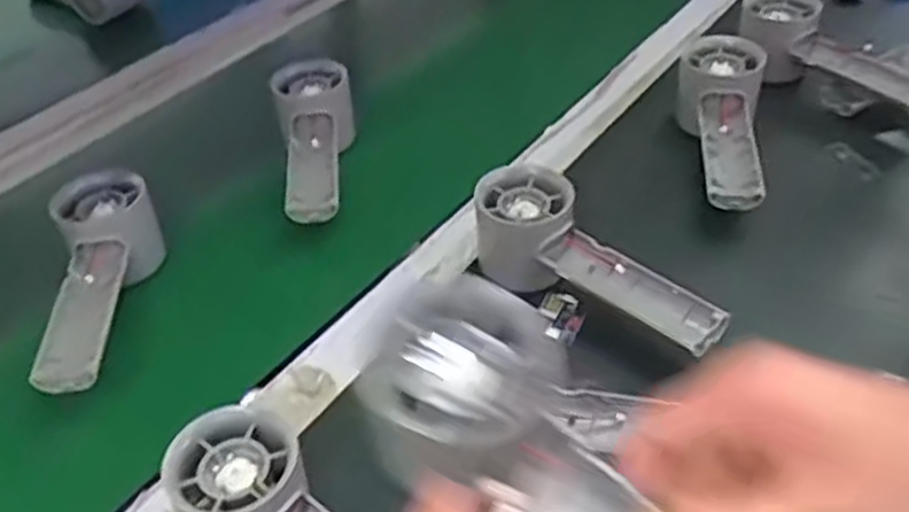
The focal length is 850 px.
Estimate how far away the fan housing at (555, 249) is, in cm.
49.0
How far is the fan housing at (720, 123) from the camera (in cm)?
58.8
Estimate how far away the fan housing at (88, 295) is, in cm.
50.3
